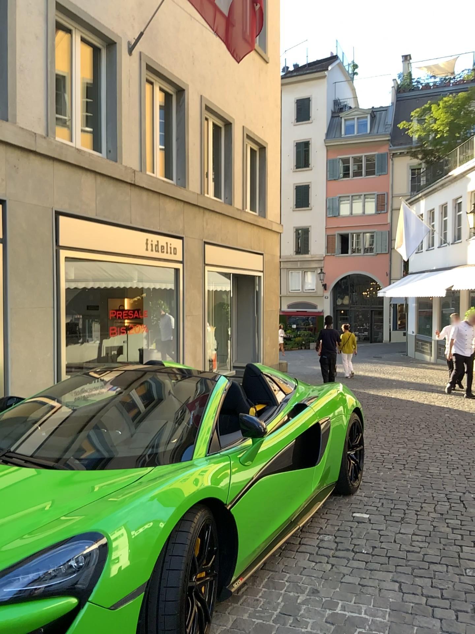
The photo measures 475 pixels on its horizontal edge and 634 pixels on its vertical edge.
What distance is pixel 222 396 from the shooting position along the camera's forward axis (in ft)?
9.48

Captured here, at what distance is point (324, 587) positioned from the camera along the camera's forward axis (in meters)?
2.81

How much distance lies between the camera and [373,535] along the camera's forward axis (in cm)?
352

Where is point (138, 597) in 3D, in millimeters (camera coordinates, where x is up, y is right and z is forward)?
(-1018, -348, 1873)

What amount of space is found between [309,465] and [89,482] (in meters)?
1.82

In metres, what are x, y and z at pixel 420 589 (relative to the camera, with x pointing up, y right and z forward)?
(-1.47, 0.97, 2.78)

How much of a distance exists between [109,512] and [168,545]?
0.28 metres

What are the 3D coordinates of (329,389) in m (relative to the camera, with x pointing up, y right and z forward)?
(-0.64, 0.75, 4.27)

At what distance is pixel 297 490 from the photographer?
3.29m

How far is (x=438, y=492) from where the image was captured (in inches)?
175

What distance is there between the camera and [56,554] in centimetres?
179

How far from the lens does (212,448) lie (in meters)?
2.66

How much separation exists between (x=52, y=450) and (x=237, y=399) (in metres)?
0.98

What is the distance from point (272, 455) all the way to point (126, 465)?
3.21 feet

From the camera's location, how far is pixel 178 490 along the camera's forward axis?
7.04 ft

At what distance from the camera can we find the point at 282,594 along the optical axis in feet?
9.00
